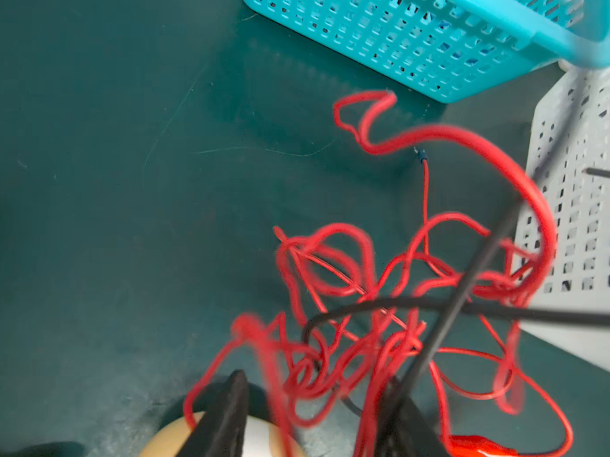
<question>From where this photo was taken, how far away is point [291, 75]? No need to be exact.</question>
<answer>I'd estimate 23 centimetres.</answer>
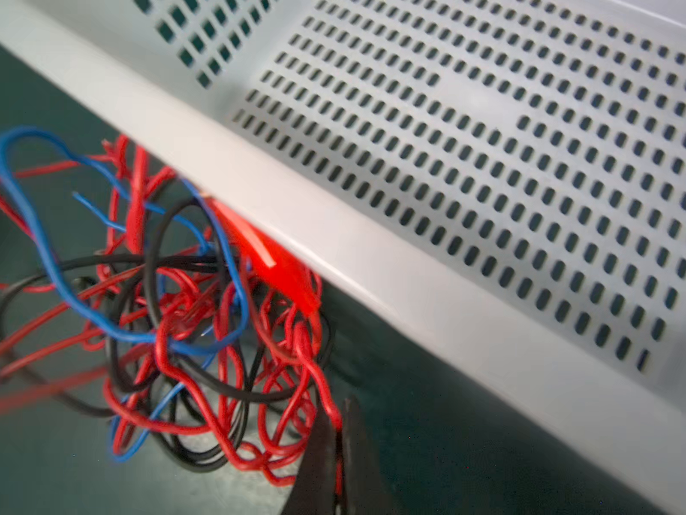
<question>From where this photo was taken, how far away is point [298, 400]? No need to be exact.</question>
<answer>I'd estimate 12 centimetres.</answer>
